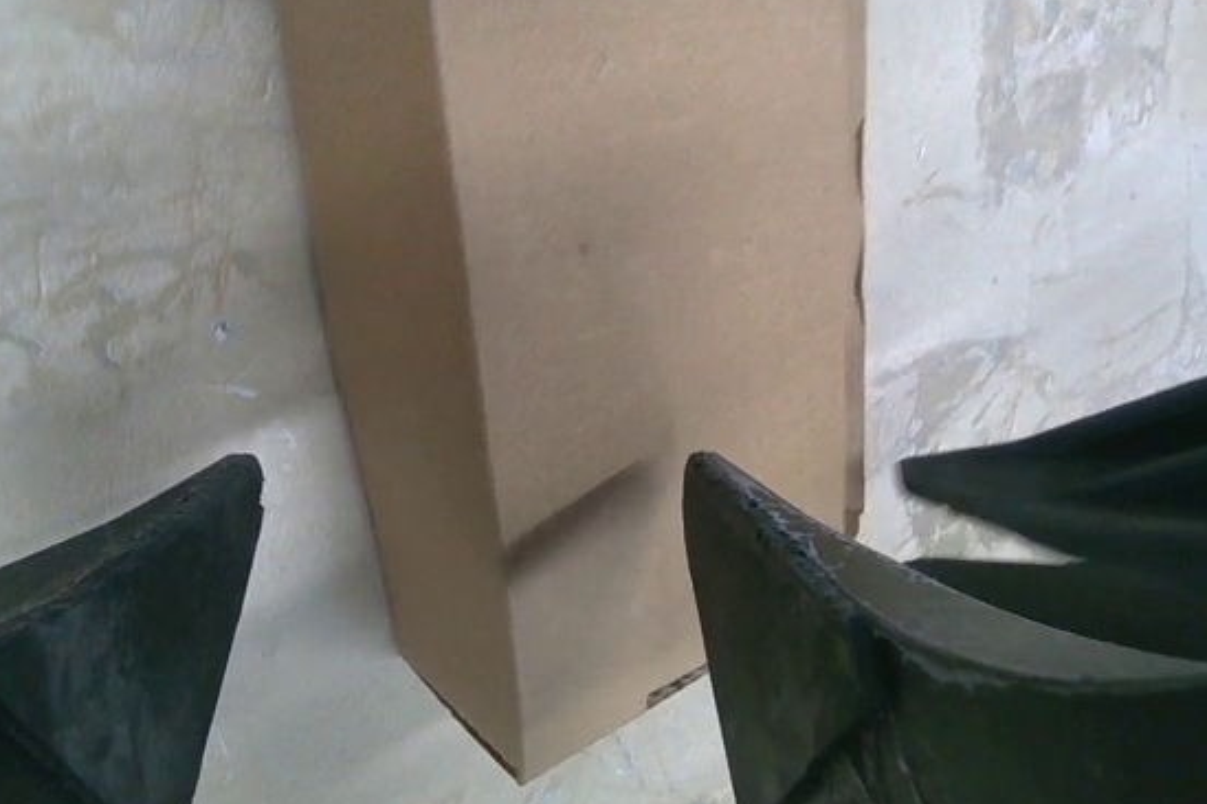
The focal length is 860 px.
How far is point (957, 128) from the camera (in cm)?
28.3
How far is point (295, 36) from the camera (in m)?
0.154
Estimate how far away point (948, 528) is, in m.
0.331
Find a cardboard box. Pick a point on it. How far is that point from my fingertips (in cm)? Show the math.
Where the fingertips would meet: pixel (471, 474), depth ≈ 14.8 cm
Cardboard box: pixel (568, 16), depth ≈ 12.9 cm
Forward = object depth − fingertip depth = 12.9 − 14.8 = -1.9 cm
Right of the fingertips ≈ 1.6 cm
Down from the fingertips ≈ -7.2 cm
Total distance = √(forward² + right² + down²) = √((-1.9)² + 1.6² + (-7.2)²) = 7.6 cm
